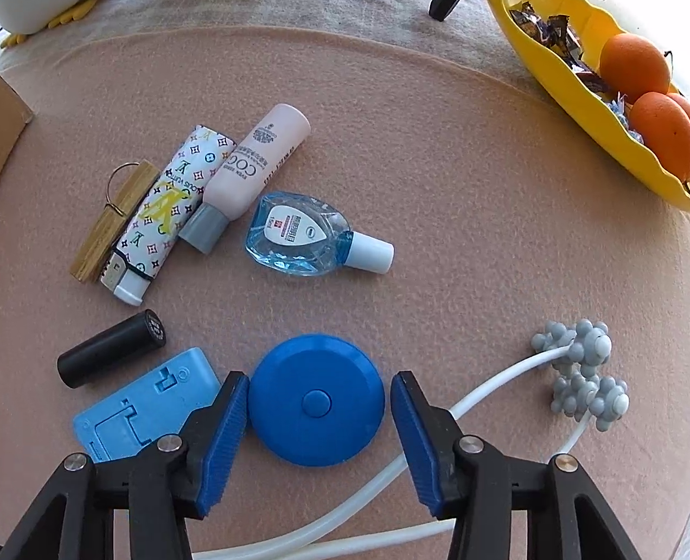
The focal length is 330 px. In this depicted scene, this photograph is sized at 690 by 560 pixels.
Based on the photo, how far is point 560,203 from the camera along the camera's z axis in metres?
0.159

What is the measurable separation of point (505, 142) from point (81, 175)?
9.10 inches

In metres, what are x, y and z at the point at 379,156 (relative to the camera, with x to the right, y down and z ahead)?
(0.017, -0.057, 0.149)

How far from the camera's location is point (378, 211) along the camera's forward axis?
0.143 metres

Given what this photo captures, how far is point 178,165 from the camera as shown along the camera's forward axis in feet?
0.397

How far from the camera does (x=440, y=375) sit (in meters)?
0.132

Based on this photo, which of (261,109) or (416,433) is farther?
(261,109)

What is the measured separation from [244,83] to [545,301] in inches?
7.47

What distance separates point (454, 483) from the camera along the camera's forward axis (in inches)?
2.55

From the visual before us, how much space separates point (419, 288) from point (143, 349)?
114mm

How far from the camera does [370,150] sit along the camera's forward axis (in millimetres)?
149

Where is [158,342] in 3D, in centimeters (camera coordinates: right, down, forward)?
(-7.0, 2.3, 11.0)

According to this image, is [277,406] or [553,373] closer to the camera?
[277,406]

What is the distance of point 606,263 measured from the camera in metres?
0.157

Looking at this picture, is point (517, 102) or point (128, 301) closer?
point (128, 301)

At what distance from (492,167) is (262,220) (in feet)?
0.394

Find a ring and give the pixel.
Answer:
(115, 220)

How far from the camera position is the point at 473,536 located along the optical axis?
1.83 inches
